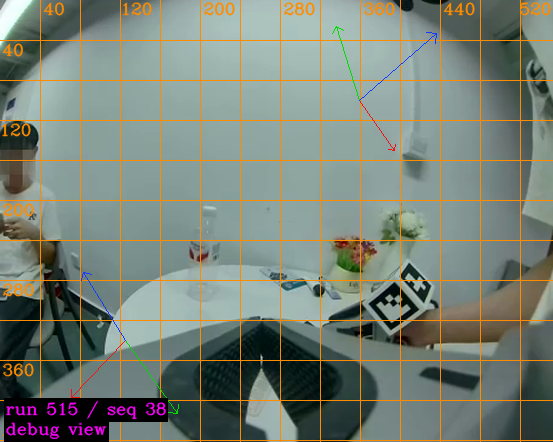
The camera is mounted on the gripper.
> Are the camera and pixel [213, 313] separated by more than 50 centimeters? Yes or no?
No
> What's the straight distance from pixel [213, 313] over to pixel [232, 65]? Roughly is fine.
89 centimeters
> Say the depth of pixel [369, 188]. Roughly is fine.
66 centimeters
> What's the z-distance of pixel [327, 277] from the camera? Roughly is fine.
66 centimeters
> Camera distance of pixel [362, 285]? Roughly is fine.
62 centimeters
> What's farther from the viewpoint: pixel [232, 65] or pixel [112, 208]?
Pixel [112, 208]
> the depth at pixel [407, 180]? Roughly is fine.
65 centimeters
